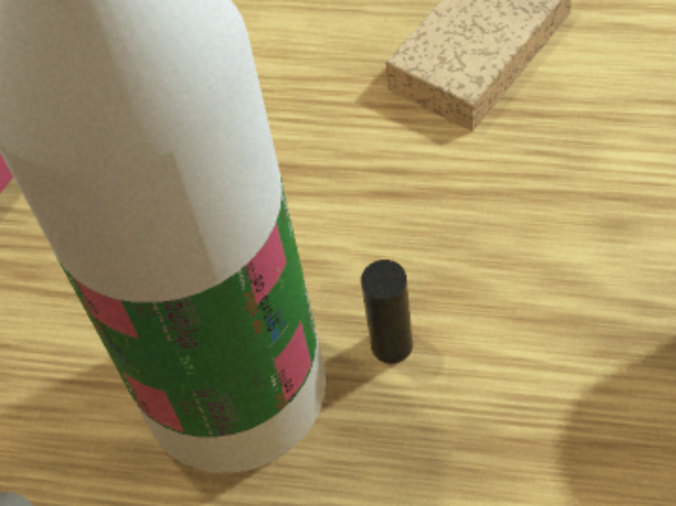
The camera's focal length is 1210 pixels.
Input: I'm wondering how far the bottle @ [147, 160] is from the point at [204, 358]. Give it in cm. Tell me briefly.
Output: Around 12.3 centimeters, point to point.
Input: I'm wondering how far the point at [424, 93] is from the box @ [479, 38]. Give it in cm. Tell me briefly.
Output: Around 4.3 centimeters, point to point.
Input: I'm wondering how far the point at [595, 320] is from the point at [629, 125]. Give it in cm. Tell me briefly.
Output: Around 12.3 centimeters, point to point.
